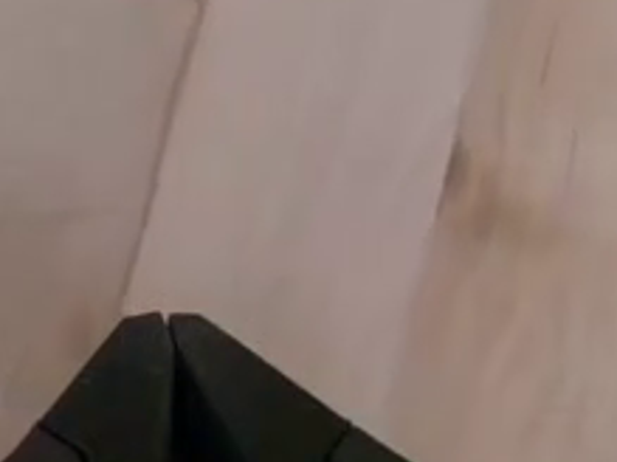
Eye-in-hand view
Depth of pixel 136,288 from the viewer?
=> 14.0 cm
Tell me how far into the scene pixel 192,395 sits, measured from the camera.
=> 8.5 cm
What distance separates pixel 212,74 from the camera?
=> 14.6 cm
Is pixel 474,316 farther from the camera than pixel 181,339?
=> Yes
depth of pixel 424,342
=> 15.8 cm
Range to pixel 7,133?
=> 13.3 cm
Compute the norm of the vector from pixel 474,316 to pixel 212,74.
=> 5.9 cm
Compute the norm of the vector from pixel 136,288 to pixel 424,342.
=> 4.8 cm
